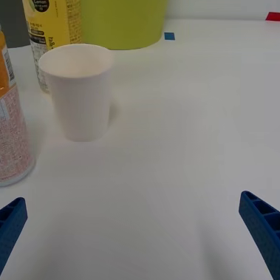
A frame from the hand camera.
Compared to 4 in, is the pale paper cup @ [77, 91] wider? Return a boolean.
False
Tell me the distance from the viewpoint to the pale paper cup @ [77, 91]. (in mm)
Approximately 255 mm
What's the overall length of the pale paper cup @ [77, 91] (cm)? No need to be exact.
Approximately 10 cm
